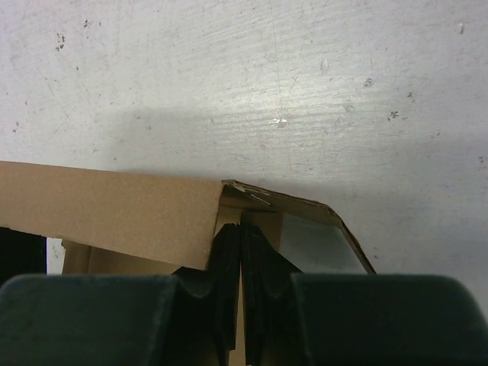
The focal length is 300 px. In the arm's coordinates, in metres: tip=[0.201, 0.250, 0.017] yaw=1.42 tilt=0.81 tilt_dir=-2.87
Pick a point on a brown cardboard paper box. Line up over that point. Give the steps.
Brown cardboard paper box: at (120, 223)
Spot straight below the gripper: (240, 217)
Gap right in the image: about -0.007 m
Gap up in the image: about 0.015 m
Image right, in the arm's axes = (cos(yaw), sin(yaw)) = (cos(1.42), sin(1.42)) = (0.150, 0.989)
Image up, in the arm's axes = (-sin(yaw), cos(yaw)) = (-0.989, 0.150)
Move = gap right * image right + gap up * image up = -0.007 * (0.150, 0.989) + 0.015 * (-0.989, 0.150) = (-0.016, -0.005) m
New position = tip + move = (0.201, 0.250) + (-0.016, -0.005) = (0.185, 0.245) m
Distance to move = sqrt((-0.016)^2 + (-0.005)^2) = 0.017 m
Lined up already (within 0.02 m)? 0.017 < 0.02, so yes
